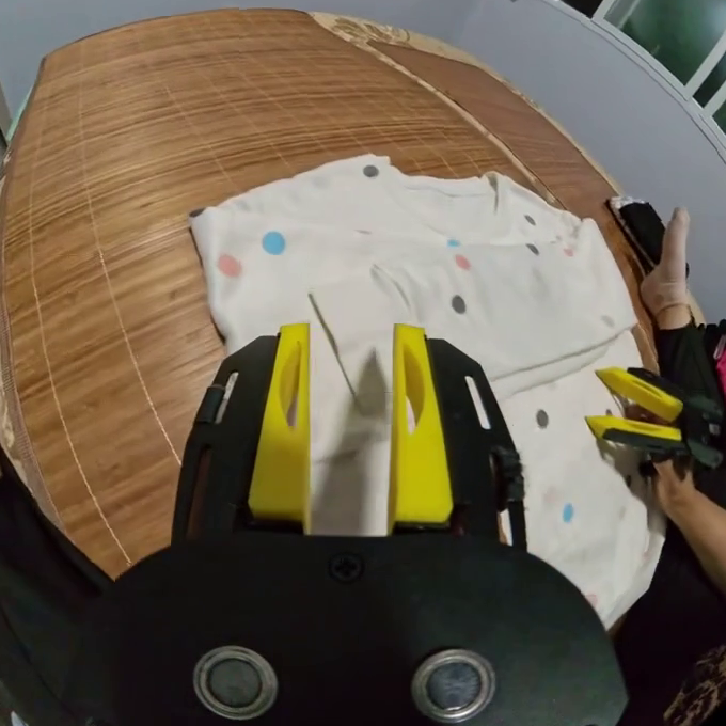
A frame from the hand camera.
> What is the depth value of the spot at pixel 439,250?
35.4 cm
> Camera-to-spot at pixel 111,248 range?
22.7 cm
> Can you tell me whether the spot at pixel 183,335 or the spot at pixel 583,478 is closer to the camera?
The spot at pixel 183,335
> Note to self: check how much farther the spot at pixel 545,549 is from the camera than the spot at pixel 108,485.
10.6 cm
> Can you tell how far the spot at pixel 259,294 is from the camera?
25.2 cm
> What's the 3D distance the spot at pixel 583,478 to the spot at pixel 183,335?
50.2 cm
